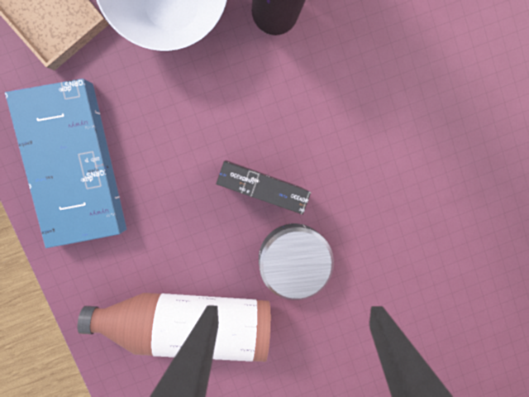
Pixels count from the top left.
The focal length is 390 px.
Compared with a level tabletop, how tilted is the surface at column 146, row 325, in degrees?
approx. 22°
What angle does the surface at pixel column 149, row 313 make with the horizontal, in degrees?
approx. 42°
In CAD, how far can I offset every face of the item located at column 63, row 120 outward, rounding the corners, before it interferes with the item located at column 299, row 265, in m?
approx. 0.157 m
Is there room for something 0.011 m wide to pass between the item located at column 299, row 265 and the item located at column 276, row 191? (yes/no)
yes
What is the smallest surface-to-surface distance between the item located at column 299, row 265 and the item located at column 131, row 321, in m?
approx. 0.011 m
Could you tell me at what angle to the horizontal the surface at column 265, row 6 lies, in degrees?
approx. 90°
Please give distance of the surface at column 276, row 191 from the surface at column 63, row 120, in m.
approx. 0.237 m
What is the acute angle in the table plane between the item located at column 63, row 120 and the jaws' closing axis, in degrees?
approx. 80°
